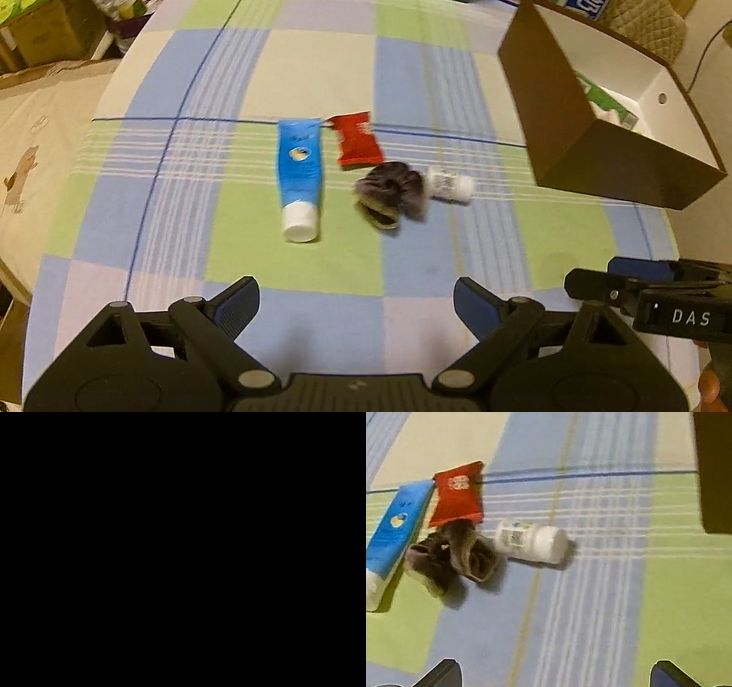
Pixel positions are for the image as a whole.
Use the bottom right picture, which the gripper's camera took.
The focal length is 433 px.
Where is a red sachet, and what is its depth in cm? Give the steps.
Location: (456, 491)
Edges: (436, 495), (482, 495)
Size in pixels = 482 - 436 = 46 px
Physical size ~ 3.9 cm
Distance from the camera = focal length * physical size / size in pixels = 433 * 3.9 / 46 = 36.7 cm
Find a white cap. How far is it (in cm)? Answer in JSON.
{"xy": [366, 590], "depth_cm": 31.6}
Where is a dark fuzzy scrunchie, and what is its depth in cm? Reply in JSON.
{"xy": [453, 556], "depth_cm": 29.3}
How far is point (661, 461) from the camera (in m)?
0.322
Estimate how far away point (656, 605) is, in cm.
26.5
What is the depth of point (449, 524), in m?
0.308
